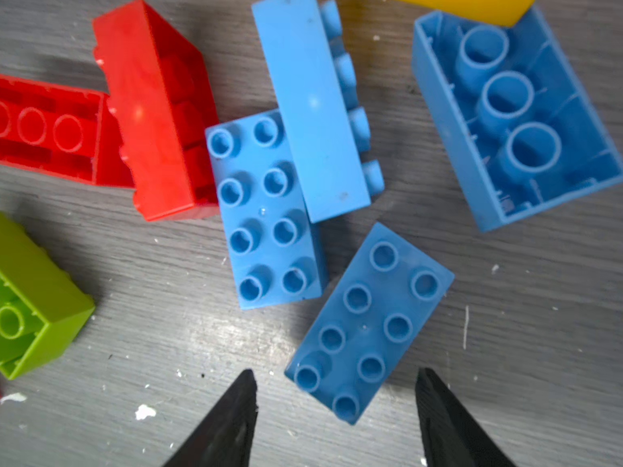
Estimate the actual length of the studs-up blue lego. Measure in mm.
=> 61
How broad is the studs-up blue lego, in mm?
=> 31
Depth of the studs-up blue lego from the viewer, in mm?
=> 92
